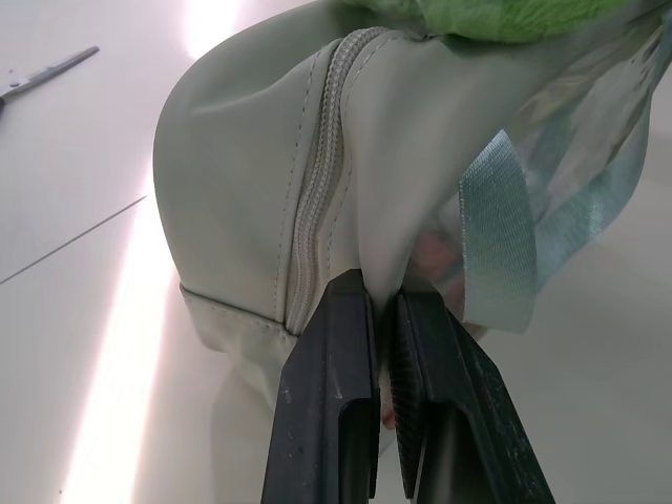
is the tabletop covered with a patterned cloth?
no, it's a plain white surface.
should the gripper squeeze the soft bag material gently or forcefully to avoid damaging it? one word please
gently
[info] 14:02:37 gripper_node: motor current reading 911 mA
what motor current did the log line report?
911 mA
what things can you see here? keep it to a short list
pale green bag, black gripper, fuzzy green thing, white table
Looking at this photo, would you say pixel (437, 185) is nearer to the camera than pixel (121, 305)? Write 1 for yes and 0 for no.
1
